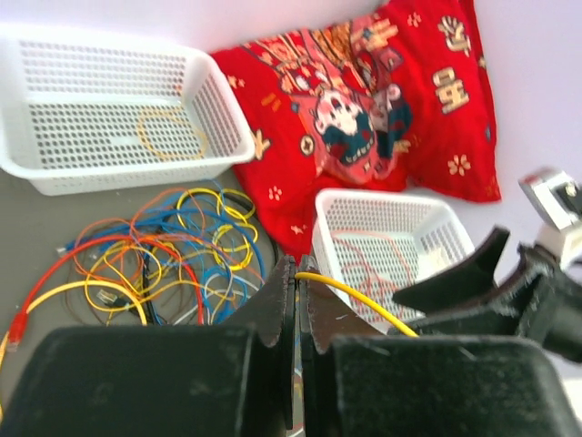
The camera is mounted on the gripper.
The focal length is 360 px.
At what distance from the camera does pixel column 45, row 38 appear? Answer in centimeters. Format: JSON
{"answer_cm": 52.8}

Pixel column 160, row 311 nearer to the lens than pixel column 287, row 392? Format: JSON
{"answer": false}

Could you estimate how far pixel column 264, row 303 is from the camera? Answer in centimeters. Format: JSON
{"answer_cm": 9.3}

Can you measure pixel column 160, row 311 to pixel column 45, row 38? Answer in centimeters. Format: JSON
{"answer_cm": 44.3}

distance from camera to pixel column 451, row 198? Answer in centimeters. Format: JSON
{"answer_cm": 79.8}

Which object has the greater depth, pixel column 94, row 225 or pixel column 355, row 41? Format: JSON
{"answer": "pixel column 355, row 41"}

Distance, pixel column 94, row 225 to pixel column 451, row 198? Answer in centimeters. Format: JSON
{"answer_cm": 70.7}

